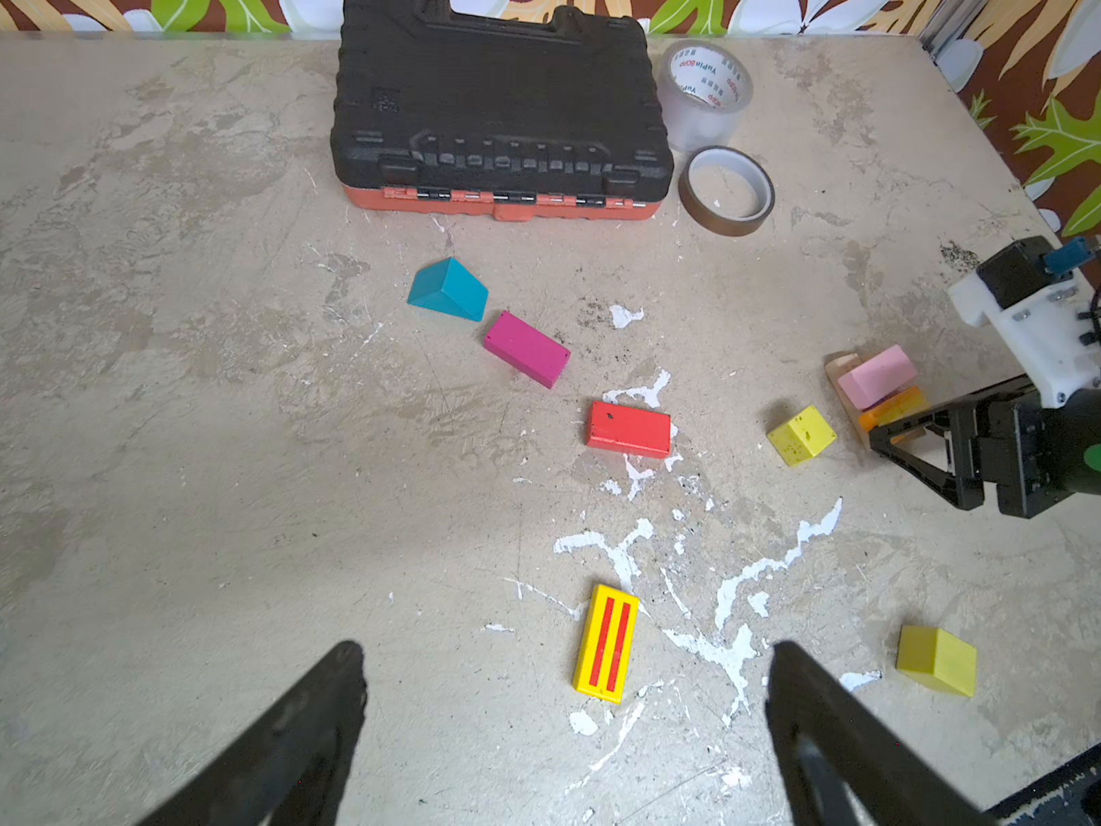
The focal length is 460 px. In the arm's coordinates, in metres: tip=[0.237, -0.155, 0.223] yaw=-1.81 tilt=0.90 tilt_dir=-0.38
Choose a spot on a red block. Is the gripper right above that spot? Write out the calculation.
Red block: pixel (622, 428)
Spot straight below the gripper: (503, 646)
Offset right in the picture ≈ 0.079 m
Offset up in the picture ≈ 0.132 m
Picture right, in the arm's axes = (cos(yaw), sin(yaw)) = (cos(-1.81), sin(-1.81)) = (-0.237, -0.972)
Picture up, in the arm's axes = (-sin(yaw), cos(yaw)) = (0.972, -0.237)
Move = offset right × picture right + offset up × picture up = 0.079 × (-0.237, -0.972) + 0.132 × (0.972, -0.237) = (0.110, -0.108) m
Target = tip + move = (0.237, -0.155) + (0.110, -0.108) = (0.347, -0.263) m
Length of the move = √(0.110² + (-0.108)²) = 0.154 m
Lined up (within 0.02 m)? 0.154 ≥ 0.02, so no
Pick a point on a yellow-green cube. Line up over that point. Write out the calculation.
Yellow-green cube: pixel (938, 661)
Spot straight below the gripper: (503, 646)
Offset right in the picture ≈ 0.279 m
Offset up in the picture ≈ -0.011 m
Picture right, in the arm's axes = (cos(yaw), sin(yaw)) = (cos(-1.81), sin(-1.81)) = (-0.237, -0.972)
Picture up, in the arm's axes = (-sin(yaw), cos(yaw)) = (0.972, -0.237)
Move = offset right × picture right + offset up × picture up = 0.279 × (-0.237, -0.972) + (-0.011) × (0.972, -0.237) = (-0.077, -0.269) m
Target = tip + move = (0.237, -0.155) + (-0.077, -0.269) = (0.160, -0.424) m
Length of the move = √((-0.077)² + (-0.269)²) = 0.280 m
Lined up before the move (within 0.02 m)? 0.280 ≥ 0.02, so no
